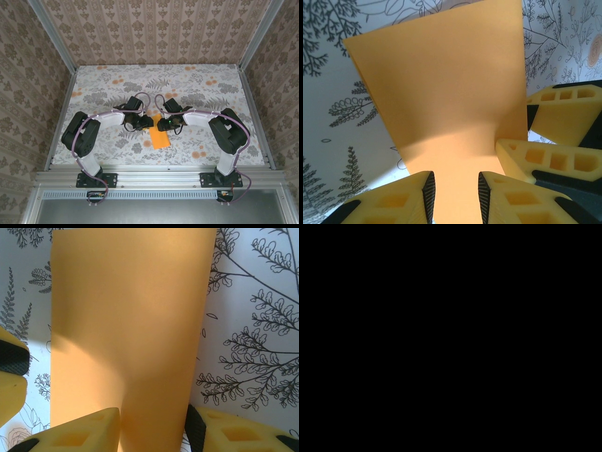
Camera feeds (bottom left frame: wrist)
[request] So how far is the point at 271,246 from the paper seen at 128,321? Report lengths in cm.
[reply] about 6.5cm
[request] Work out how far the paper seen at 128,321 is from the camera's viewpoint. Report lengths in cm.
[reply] about 9.2cm
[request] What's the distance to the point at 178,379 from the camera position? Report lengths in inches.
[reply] about 3.3in
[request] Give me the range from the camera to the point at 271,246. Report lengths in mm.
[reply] about 71mm
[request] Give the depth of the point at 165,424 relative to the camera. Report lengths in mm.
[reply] about 89mm
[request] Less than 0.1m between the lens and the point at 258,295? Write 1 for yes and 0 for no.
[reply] 1
